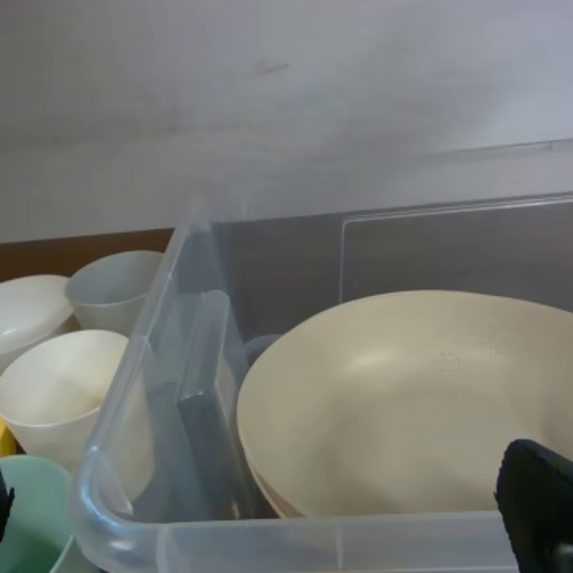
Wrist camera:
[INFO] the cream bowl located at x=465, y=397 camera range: 30.7 centimetres
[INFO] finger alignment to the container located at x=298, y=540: Right 1.1 centimetres / down 4.3 centimetres
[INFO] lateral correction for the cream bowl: Right
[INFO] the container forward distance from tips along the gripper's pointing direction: 1.8 centimetres
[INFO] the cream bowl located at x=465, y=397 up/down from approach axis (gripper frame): Down 12.1 centimetres
